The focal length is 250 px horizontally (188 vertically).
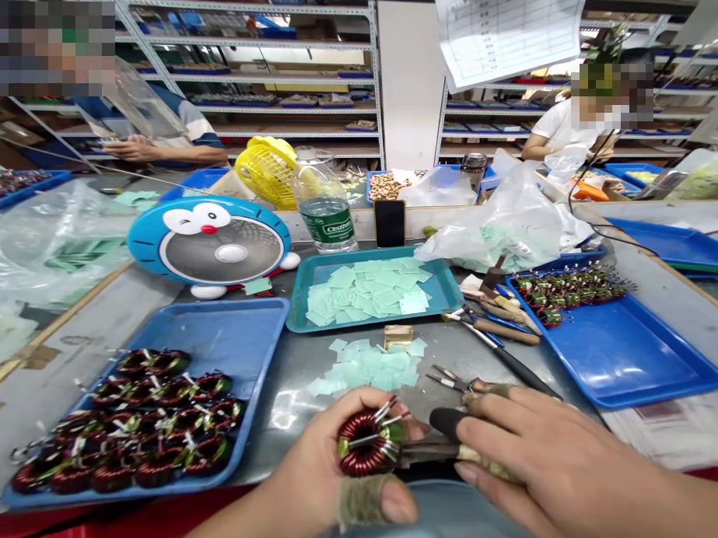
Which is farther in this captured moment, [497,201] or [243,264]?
[243,264]

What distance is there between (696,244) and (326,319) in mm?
1090

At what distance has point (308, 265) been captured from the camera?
617 millimetres

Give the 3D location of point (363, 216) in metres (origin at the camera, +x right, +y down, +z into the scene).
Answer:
(0.016, -0.178, 0.634)

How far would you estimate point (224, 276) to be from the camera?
1.959 feet

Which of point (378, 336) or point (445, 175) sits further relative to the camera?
point (445, 175)

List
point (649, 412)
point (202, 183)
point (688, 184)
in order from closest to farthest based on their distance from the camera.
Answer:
point (649, 412), point (688, 184), point (202, 183)

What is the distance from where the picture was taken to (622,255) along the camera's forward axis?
45.1cm

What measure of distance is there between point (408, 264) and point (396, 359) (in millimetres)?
284

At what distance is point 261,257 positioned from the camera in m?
0.569

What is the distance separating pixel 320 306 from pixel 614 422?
0.549 m

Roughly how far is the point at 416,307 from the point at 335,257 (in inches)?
10.23

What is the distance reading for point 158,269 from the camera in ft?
1.647

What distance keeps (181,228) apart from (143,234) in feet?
0.173

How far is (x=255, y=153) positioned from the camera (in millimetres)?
676

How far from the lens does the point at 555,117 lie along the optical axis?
2.980ft

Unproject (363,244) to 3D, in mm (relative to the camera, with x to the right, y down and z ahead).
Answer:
(17, -87, 680)

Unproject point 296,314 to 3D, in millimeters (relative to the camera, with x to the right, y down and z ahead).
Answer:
(-113, 114, 508)

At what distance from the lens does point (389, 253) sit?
613mm

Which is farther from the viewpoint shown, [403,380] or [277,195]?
[277,195]

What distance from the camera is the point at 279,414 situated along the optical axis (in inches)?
15.89

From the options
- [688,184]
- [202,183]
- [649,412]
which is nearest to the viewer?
[649,412]

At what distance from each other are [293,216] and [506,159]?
822 mm
